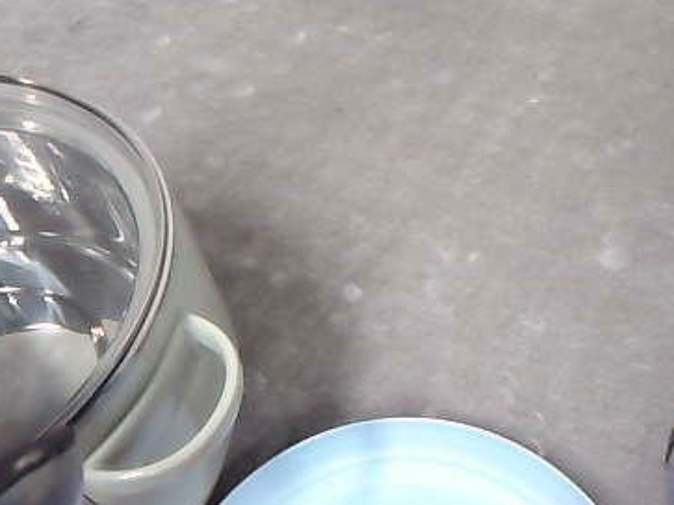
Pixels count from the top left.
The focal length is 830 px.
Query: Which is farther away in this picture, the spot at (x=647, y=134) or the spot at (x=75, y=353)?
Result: The spot at (x=647, y=134)
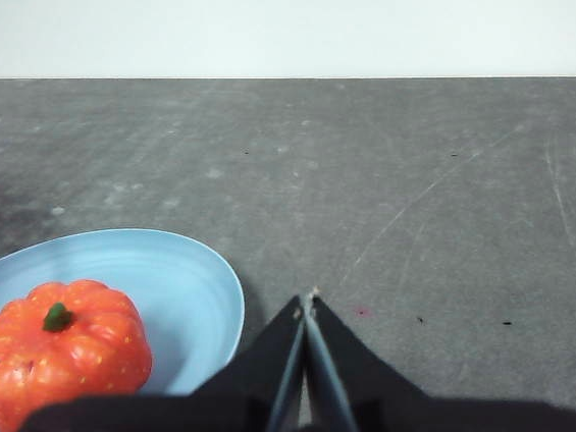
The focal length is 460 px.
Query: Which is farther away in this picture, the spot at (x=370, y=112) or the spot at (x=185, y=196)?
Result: The spot at (x=370, y=112)
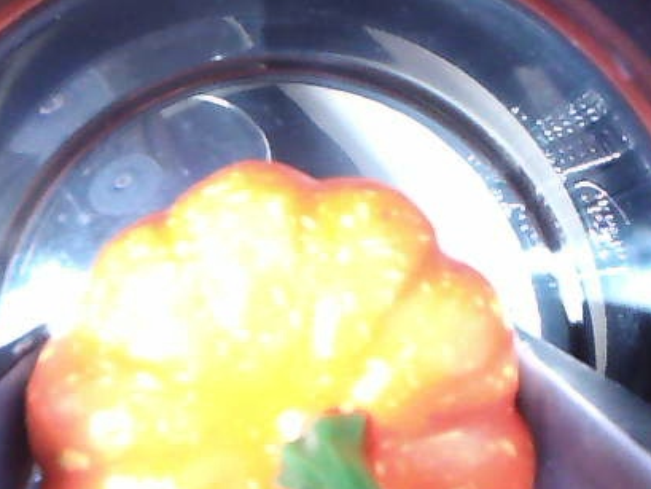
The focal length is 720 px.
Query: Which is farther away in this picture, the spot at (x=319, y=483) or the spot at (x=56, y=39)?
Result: The spot at (x=56, y=39)
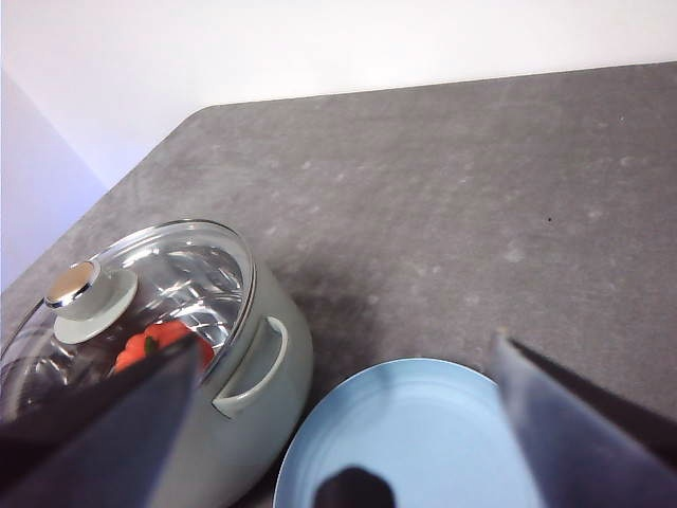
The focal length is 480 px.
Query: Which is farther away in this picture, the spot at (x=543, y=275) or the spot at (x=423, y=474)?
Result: The spot at (x=543, y=275)
